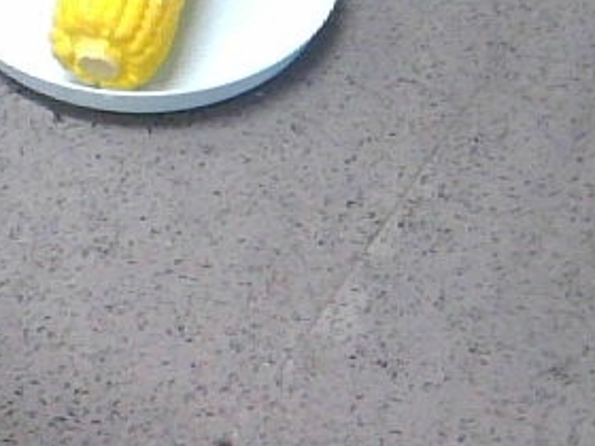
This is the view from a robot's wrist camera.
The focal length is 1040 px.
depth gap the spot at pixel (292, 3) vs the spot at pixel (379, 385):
4.6 inches
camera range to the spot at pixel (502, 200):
17.2 inches
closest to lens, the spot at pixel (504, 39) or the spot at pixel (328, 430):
the spot at pixel (328, 430)
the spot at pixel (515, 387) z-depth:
14.9 inches
